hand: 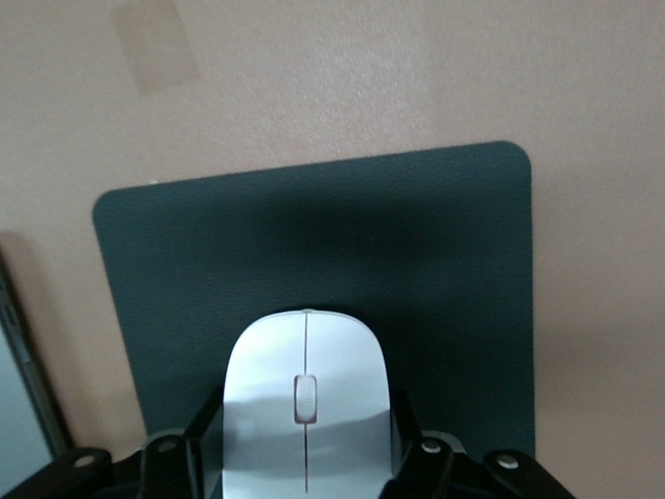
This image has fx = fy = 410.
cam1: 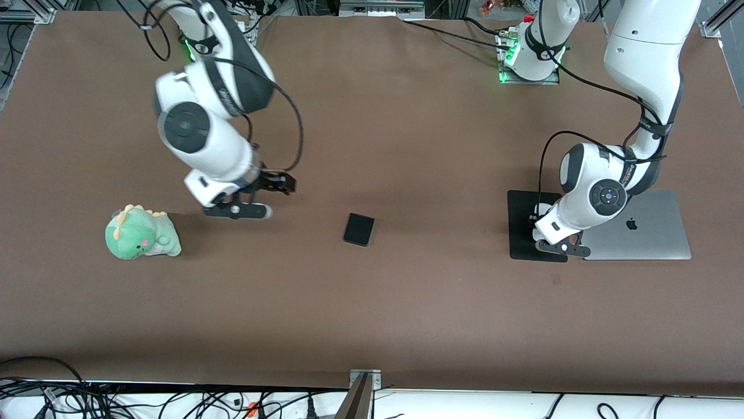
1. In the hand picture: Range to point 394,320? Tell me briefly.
The camera is 156 millimetres from point 394,320.
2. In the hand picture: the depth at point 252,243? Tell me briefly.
That's 152 millimetres.
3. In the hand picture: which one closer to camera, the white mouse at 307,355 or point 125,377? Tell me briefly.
Should be the white mouse at 307,355.
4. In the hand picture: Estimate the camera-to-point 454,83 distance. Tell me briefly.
Looks like 139 millimetres.
